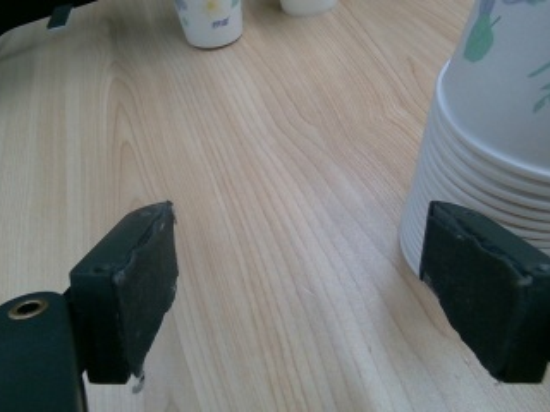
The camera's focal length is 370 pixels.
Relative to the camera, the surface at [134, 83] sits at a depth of thirty-two centimetres.
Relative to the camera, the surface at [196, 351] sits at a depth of eighteen centimetres.
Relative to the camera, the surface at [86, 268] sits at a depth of seven centimetres.
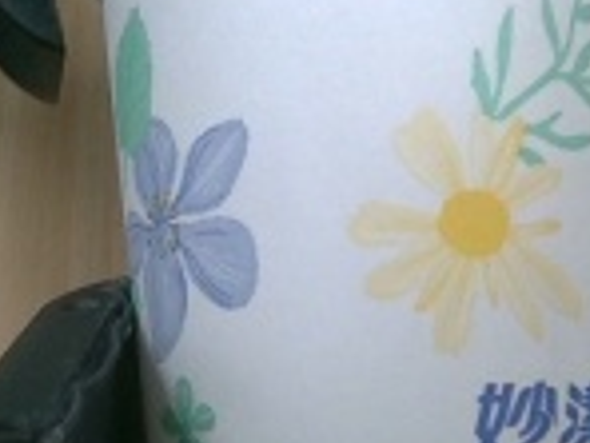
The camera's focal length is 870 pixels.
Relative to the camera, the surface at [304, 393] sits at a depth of eight centimetres.
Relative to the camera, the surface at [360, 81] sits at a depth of eight centimetres.
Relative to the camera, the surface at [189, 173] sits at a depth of eight centimetres.
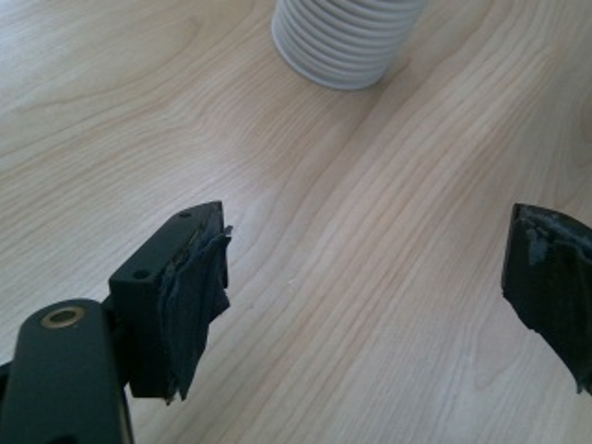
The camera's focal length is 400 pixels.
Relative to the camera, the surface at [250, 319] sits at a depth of sixteen centimetres.
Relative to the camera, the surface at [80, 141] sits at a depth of seventeen centimetres.
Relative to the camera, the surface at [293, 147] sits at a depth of twenty centimetres.
